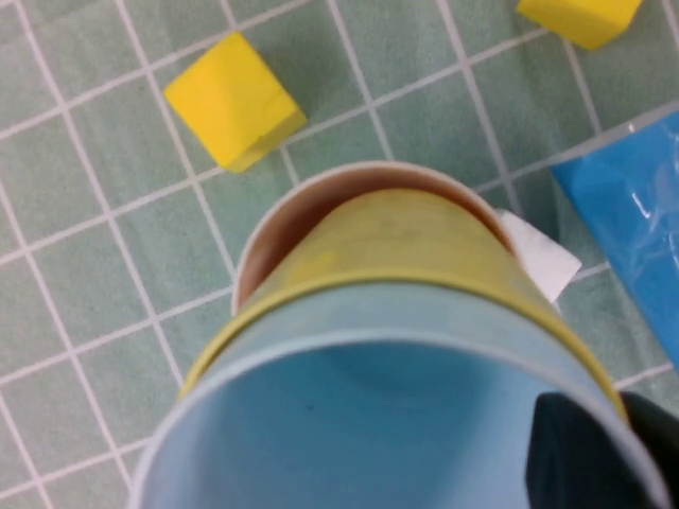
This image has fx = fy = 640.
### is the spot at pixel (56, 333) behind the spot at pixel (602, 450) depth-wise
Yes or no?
Yes

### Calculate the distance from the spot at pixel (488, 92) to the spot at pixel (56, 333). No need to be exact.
22 cm

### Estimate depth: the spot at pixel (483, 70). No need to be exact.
28 cm

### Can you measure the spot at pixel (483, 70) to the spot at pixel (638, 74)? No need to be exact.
7 cm

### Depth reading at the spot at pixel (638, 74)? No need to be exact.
27 cm

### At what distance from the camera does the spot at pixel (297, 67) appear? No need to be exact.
28 cm

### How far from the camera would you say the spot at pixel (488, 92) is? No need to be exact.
28 cm

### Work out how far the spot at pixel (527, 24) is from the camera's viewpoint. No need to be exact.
27 cm

